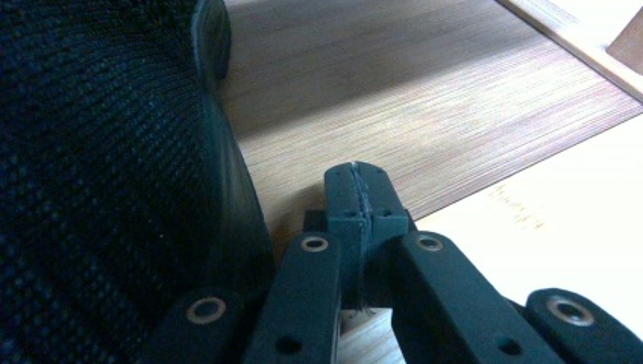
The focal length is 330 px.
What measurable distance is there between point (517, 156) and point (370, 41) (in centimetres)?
8.9

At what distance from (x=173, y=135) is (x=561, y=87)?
162mm

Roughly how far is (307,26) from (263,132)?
0.07 meters

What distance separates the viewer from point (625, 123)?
0.439ft

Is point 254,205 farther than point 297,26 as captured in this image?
No

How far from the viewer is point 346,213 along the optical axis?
0.08 meters

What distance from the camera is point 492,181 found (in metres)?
0.12

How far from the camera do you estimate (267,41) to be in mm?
166

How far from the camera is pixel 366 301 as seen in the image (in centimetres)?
8.2

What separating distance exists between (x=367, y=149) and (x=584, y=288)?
0.08 meters

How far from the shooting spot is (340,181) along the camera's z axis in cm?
9.0

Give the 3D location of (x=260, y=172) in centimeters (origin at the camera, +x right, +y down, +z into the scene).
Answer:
(-2.3, -0.4, 12.3)

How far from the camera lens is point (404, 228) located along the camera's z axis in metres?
0.07

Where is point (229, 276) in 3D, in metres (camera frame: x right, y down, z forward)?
(-0.021, 0.022, 0.076)

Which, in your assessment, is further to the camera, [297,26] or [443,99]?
[297,26]

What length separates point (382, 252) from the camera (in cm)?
7.6

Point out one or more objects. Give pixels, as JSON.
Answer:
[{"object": "dark fabric shoe", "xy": [97, 175]}]

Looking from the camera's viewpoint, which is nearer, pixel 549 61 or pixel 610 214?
pixel 610 214
